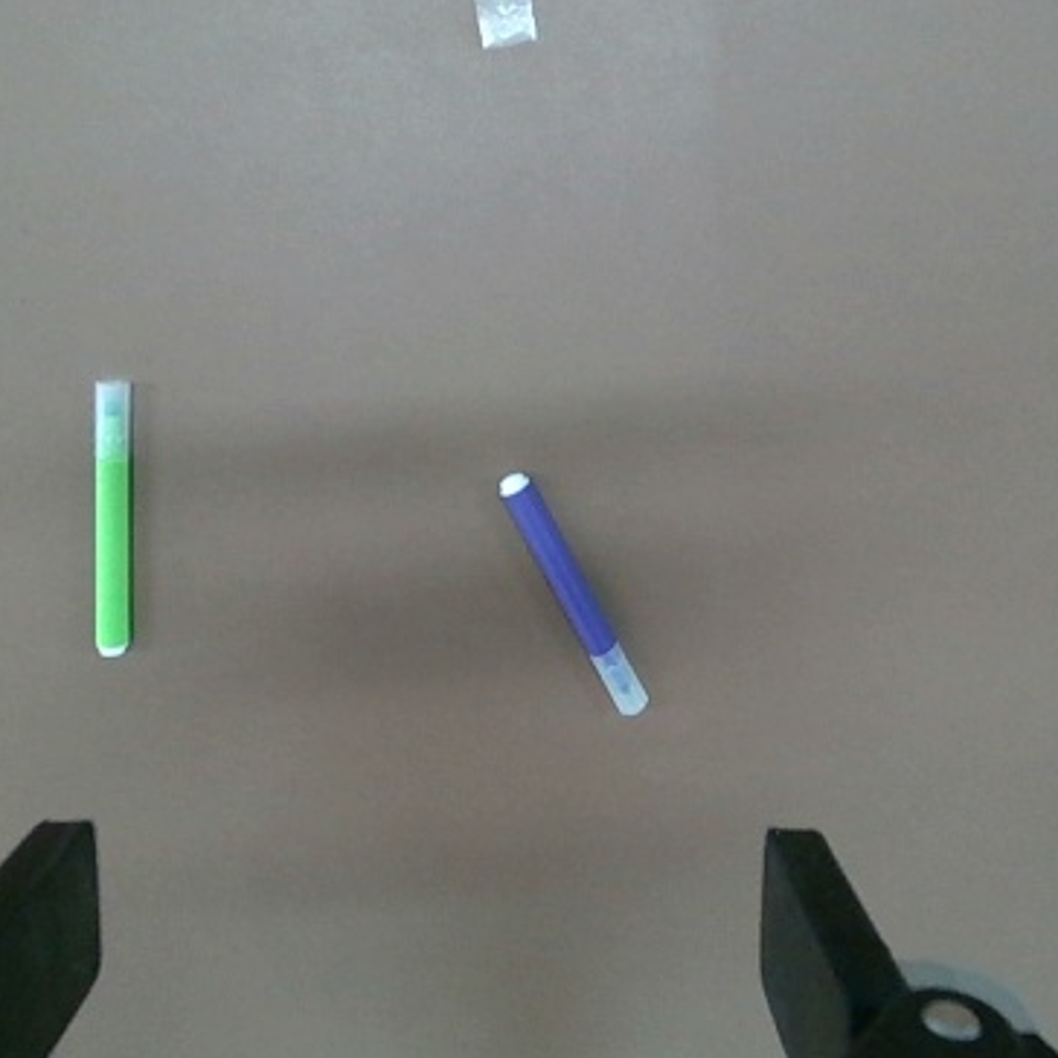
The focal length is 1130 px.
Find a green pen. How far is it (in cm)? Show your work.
Pixel: (111, 518)
Endpoints: (113, 382), (113, 655)
Apparent size = 655 - 382 = 273 px
True size ≈ 13.0 cm
Distance from the camera = focal length * true size / apparent size = 1130 * 13.0 / 273 = 53.8 cm
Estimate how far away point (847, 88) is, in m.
0.499
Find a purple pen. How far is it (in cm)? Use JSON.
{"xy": [571, 591], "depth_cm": 53.3}
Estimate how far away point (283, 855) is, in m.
0.568
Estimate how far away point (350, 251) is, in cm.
50.8
